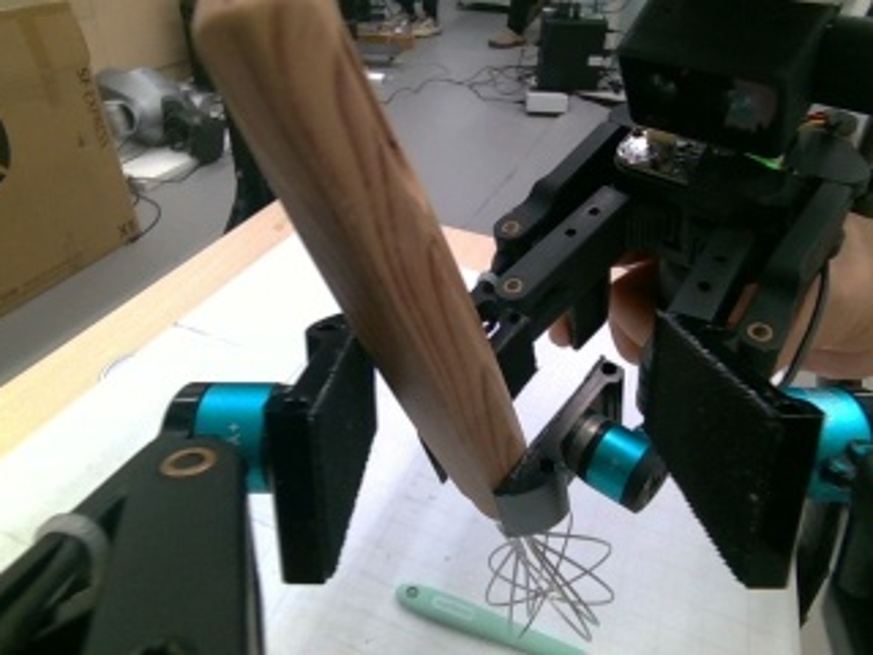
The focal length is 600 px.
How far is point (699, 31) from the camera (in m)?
0.133
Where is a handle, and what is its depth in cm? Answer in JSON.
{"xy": [432, 375], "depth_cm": 10.2}
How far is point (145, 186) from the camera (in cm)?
205.2
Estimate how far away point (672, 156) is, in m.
0.162
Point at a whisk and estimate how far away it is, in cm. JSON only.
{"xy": [530, 588], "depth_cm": 34.3}
